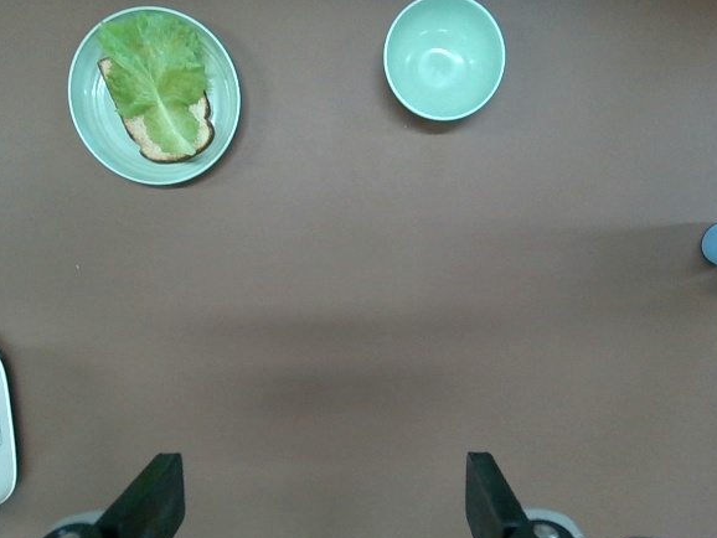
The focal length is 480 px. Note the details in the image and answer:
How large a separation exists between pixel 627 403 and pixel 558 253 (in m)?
0.230

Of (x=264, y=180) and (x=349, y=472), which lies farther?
(x=349, y=472)

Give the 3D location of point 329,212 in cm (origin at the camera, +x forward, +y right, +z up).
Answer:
(60.4, -3.6, 7.0)

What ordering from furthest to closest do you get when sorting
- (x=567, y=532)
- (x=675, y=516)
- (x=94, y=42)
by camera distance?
(x=675, y=516), (x=94, y=42), (x=567, y=532)

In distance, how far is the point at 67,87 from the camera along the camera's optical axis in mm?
579

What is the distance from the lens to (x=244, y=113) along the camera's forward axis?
58.7 centimetres

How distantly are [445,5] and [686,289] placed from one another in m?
0.469

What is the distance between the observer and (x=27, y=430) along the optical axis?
0.630m

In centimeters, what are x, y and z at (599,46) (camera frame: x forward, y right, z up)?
(58.7, 29.3, 27.0)

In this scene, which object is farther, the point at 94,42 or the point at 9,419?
the point at 9,419

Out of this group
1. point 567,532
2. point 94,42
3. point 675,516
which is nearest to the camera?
point 567,532

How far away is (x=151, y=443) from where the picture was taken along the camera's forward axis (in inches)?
25.02

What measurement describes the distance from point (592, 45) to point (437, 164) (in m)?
0.234

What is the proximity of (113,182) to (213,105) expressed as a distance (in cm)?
15.8

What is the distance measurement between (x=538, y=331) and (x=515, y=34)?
1.216 ft

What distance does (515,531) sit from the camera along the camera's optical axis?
0.353 ft

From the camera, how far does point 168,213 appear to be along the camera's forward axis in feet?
1.967

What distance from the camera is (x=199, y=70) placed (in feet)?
1.833

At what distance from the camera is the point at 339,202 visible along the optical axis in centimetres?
60.3

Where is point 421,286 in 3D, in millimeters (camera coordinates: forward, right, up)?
(617, 80, -23)

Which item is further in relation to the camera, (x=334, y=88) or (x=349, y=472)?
(x=349, y=472)

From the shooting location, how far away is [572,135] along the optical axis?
1.963 ft

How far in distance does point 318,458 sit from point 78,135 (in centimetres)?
51.1
